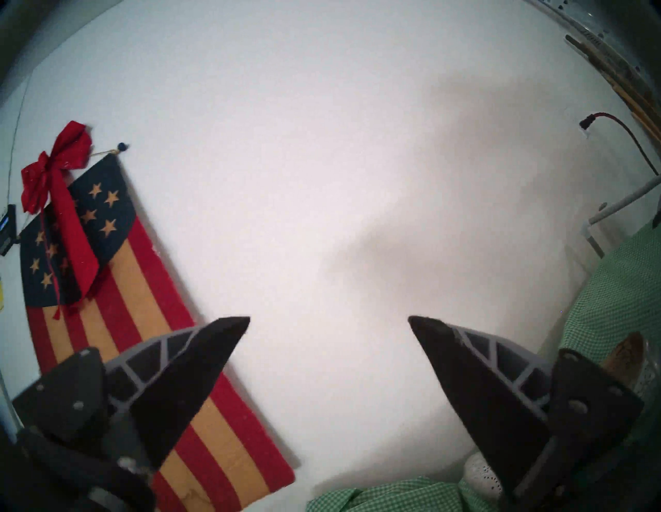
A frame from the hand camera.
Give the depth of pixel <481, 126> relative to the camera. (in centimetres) 53.8
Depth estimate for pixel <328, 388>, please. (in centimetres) 36.1
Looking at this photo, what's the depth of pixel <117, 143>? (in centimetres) 49.2
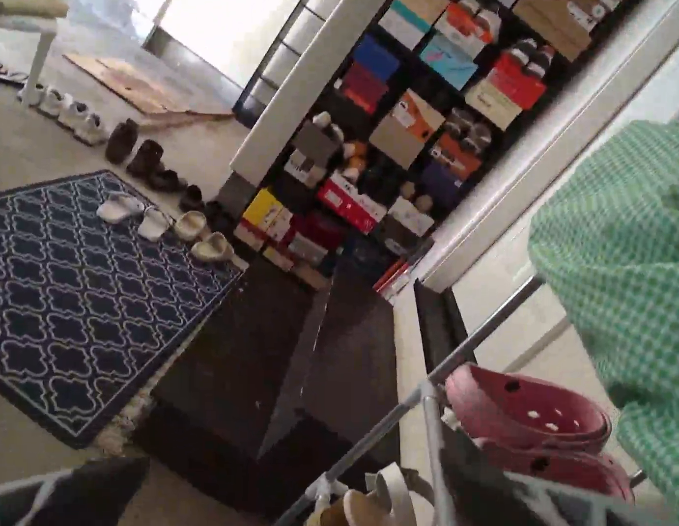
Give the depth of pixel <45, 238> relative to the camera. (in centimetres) 132.7
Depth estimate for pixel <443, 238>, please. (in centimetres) 185.6
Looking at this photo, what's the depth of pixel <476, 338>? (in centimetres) 45.1
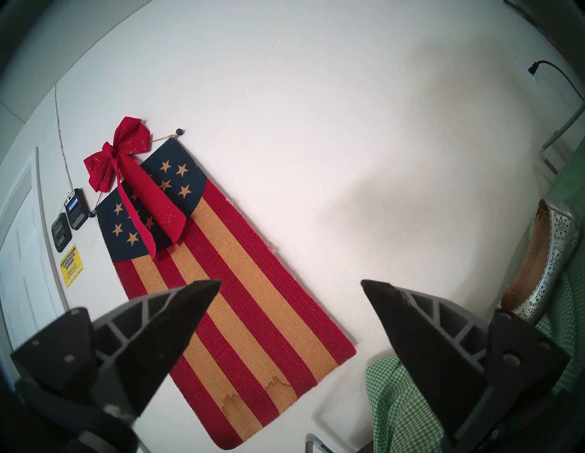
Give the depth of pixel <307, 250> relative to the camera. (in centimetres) 47.5
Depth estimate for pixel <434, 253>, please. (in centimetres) 43.6
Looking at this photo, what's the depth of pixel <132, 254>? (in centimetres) 52.4
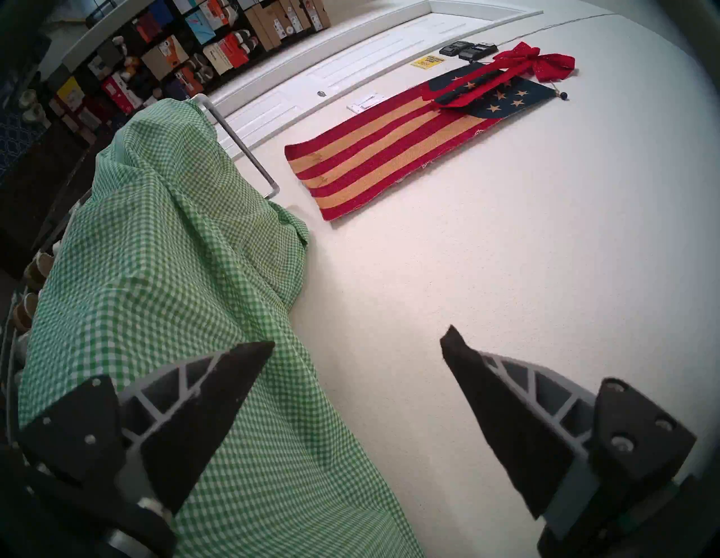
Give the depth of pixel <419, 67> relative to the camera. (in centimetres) 90.4
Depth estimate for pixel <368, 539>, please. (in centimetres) 20.0
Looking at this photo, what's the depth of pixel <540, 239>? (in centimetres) 43.7
